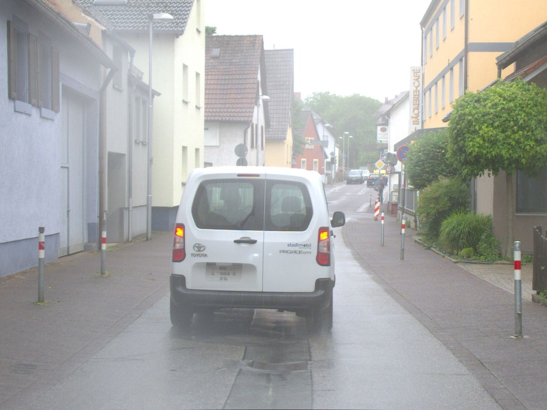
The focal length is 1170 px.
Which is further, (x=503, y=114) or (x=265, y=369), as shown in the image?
(x=503, y=114)

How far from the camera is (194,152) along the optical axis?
40943 millimetres

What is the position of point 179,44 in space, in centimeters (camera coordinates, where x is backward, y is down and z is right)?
(-3798, -518, -303)

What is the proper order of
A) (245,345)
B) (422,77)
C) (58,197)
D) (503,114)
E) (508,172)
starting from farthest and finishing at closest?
(422,77) > (508,172) > (503,114) > (58,197) > (245,345)

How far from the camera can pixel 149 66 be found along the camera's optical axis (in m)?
38.1

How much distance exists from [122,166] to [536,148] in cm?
1187

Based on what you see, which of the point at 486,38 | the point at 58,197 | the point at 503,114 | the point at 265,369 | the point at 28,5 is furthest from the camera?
the point at 486,38

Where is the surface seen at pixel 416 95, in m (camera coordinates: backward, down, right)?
(-69.21, -6.42, 8.45)

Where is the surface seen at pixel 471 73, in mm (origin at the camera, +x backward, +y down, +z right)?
(-40991, -4558, 6930)

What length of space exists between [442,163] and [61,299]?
23.1 m

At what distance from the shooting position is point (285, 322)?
1195 centimetres

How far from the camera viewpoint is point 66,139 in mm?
22329

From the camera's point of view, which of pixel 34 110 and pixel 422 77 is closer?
pixel 34 110

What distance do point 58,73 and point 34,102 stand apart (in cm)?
228

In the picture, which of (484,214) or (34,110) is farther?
(484,214)

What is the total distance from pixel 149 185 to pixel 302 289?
73.9ft

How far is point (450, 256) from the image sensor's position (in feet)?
85.8

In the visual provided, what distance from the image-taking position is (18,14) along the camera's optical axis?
1819cm

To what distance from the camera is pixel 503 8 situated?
37.9 meters

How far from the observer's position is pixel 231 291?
11970mm

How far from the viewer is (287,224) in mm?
12016

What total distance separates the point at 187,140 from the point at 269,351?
2701cm

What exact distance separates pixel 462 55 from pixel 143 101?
53.7 ft
